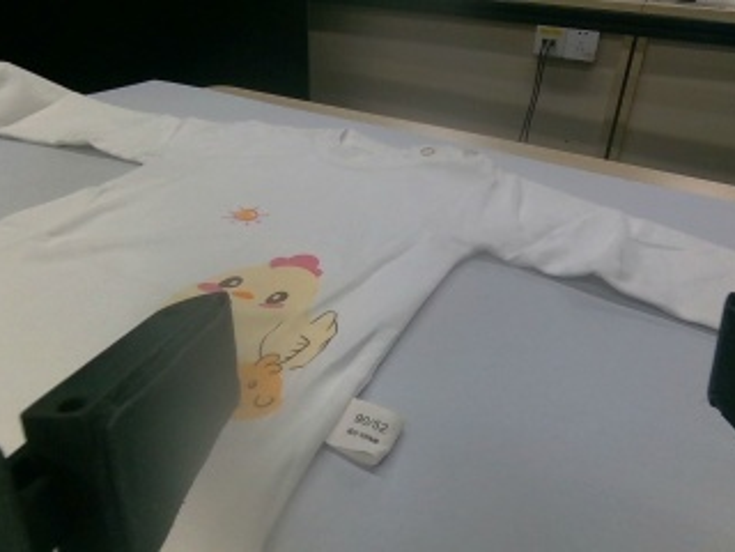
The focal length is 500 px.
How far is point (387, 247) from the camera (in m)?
0.30
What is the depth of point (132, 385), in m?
0.06
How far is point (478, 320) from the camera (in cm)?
24.6
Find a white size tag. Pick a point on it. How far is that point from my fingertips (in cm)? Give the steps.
Where the fingertips would meet: pixel (465, 304), depth: about 11.2 cm
White size tag: pixel (364, 433), depth: about 18.2 cm
Ahead = object depth - fingertip depth = 18.2 - 11.2 = 7.0 cm
Right of the fingertips: about -3.2 cm
Down from the fingertips: about 5.1 cm
Straight-line distance = sqrt(ahead^2 + right^2 + down^2) = sqrt(7.0^2 + (-3.2)^2 + 5.1^2) = 9.2 cm
